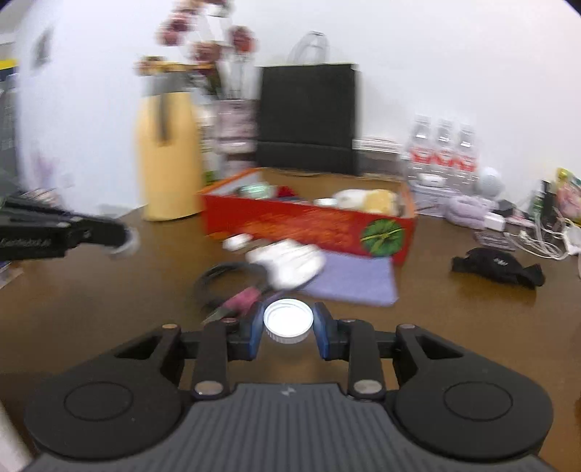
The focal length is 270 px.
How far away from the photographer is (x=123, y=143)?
3.010 ft

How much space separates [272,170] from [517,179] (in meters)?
0.66

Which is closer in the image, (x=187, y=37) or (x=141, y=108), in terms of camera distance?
(x=141, y=108)

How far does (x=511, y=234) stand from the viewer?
45.6 centimetres

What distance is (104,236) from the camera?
0.520 ft

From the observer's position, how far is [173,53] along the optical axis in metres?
0.69

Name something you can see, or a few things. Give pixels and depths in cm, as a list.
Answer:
- purple cloth (354, 278): 31.5 cm
- black pouch (498, 267): 29.4 cm
- brown table (454, 327): 23.7 cm
- white cap (288, 320): 13.2 cm
- red box (309, 222): 36.6 cm

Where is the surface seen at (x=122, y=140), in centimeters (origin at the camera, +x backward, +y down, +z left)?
(-91.3, -43.3, 70.5)

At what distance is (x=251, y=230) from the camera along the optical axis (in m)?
0.40

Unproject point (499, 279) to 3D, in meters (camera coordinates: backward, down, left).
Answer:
(-0.297, 0.051, -0.294)

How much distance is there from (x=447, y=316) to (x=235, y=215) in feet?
1.05

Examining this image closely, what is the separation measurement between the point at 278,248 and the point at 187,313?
0.15 m

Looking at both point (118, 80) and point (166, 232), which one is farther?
point (118, 80)

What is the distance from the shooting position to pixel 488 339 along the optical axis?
214mm

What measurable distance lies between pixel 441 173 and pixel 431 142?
0.280 ft

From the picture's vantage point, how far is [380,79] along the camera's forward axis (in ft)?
1.85

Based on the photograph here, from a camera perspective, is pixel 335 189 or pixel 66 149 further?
pixel 66 149

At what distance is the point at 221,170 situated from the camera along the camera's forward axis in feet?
2.34
